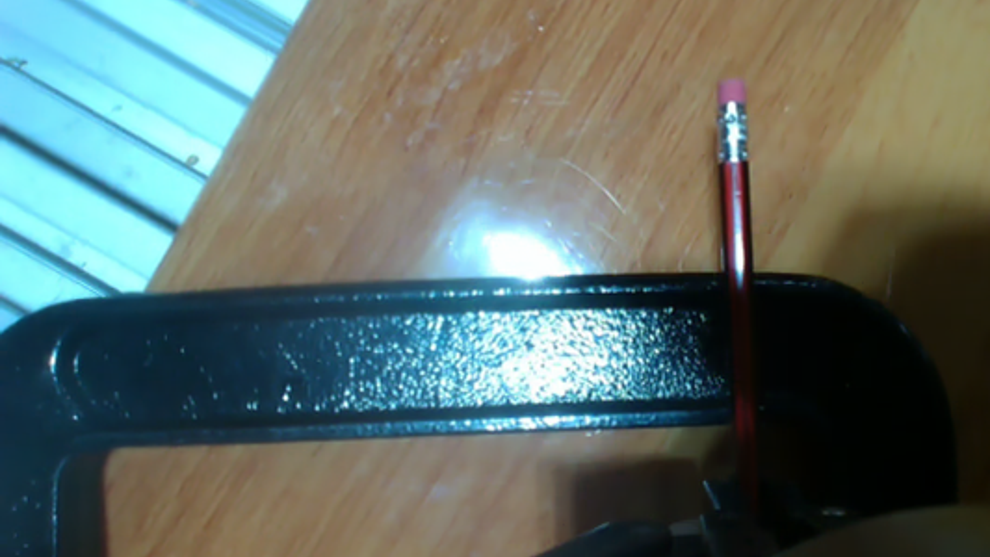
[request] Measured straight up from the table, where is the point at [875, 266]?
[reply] About 0.0 cm.
